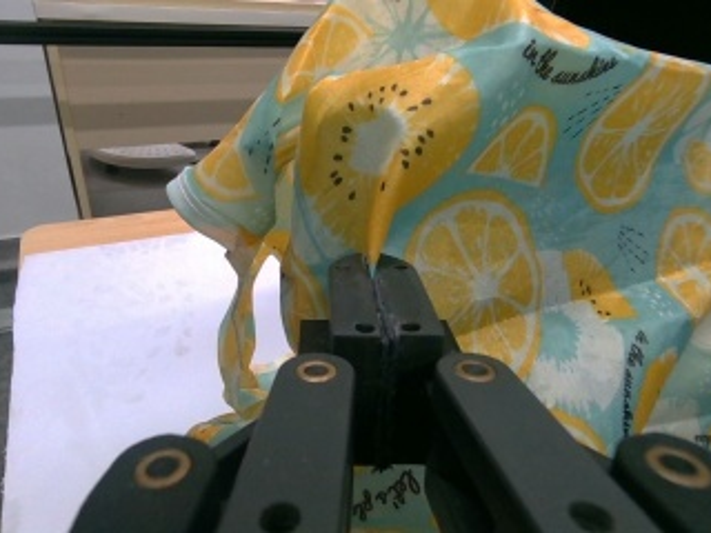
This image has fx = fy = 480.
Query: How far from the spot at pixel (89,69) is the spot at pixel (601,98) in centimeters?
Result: It's about 145.4 cm.
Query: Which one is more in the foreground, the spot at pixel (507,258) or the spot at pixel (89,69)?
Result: The spot at pixel (507,258).
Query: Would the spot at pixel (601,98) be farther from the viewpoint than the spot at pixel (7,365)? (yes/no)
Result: no
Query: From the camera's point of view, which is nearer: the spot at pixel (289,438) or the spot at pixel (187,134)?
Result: The spot at pixel (289,438) is in front.
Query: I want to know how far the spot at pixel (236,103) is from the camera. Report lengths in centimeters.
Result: 151.7 cm from the camera.
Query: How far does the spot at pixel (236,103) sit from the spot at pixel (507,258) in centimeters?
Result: ~151.1 cm
